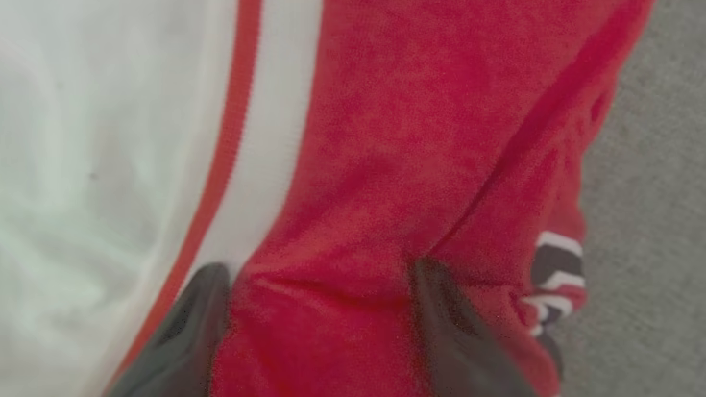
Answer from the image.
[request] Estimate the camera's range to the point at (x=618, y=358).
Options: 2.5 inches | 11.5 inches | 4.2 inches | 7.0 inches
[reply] 4.2 inches
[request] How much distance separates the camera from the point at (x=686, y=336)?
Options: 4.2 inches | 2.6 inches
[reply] 4.2 inches
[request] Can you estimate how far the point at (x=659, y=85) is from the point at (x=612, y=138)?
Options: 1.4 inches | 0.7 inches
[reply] 0.7 inches
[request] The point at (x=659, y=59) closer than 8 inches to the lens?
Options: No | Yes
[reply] Yes
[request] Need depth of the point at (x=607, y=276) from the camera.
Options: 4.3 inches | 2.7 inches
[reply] 4.3 inches
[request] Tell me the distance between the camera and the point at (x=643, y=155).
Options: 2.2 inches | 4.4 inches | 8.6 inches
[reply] 4.4 inches
